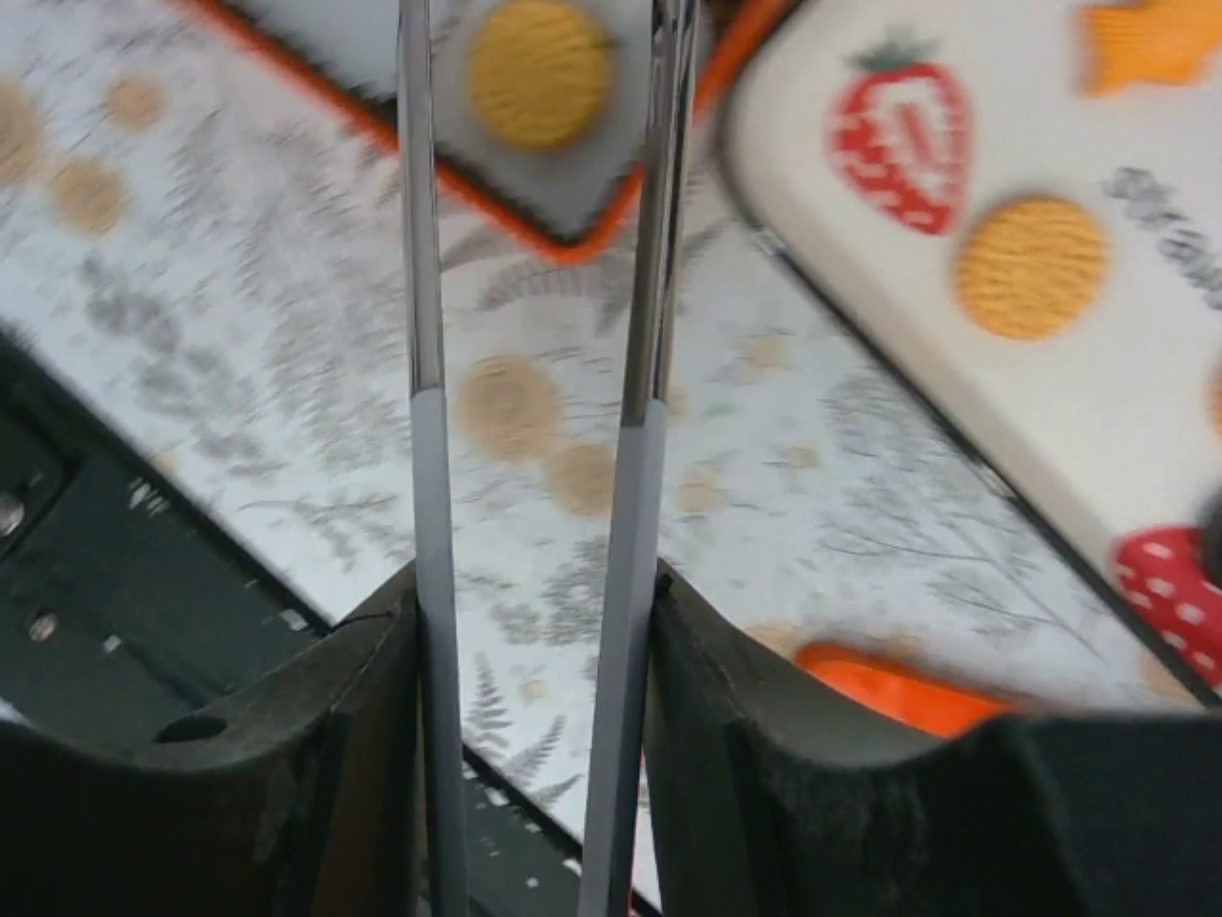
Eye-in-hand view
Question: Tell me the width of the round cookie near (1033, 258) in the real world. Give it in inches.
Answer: Probably around 2.0 in.

